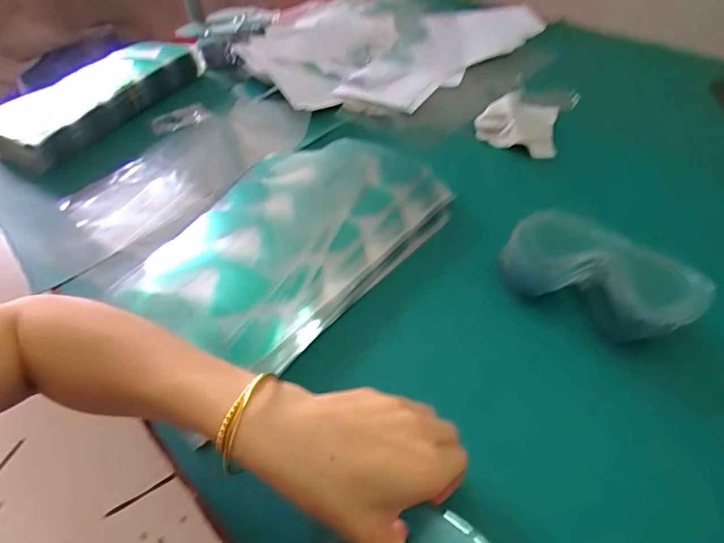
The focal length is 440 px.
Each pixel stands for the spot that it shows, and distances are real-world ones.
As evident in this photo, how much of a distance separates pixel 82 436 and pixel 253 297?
3.018ft

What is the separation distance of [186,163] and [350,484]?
476mm

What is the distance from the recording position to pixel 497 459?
1.460 ft

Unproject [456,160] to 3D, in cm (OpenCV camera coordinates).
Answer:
(11.2, -13.1, 52.8)

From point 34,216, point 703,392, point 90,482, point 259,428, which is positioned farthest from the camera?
point 90,482

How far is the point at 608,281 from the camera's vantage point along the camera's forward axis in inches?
14.41

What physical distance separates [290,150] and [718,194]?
65.3cm

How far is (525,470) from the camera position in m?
0.442

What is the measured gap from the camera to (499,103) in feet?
1.938

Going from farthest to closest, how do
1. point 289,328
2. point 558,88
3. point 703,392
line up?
point 558,88
point 703,392
point 289,328

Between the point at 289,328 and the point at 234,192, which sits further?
the point at 234,192

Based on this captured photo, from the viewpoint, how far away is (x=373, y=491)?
0.237m

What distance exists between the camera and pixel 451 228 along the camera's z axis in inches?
18.38

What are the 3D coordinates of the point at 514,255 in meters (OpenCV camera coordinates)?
(0.141, -0.014, 0.411)

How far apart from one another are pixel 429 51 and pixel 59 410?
1126 mm

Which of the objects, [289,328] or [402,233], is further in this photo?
[402,233]

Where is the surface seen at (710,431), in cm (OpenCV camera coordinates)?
(32.4, 14.9, 41.4)

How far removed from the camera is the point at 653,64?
61.8cm

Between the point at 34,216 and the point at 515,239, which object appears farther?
the point at 34,216

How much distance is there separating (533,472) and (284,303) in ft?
0.978

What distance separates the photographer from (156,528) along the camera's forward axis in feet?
3.068

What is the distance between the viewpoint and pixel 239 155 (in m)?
0.587

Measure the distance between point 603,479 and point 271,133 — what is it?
0.558 metres
